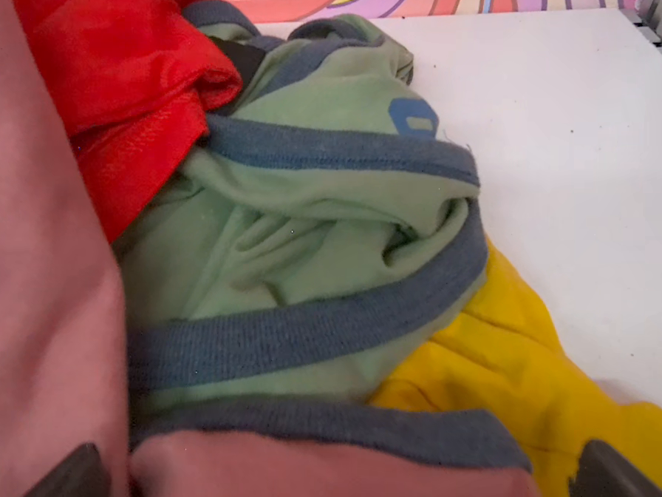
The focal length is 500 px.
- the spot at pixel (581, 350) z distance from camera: 0.201 metres
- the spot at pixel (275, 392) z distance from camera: 0.127 metres
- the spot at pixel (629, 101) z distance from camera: 0.300 metres
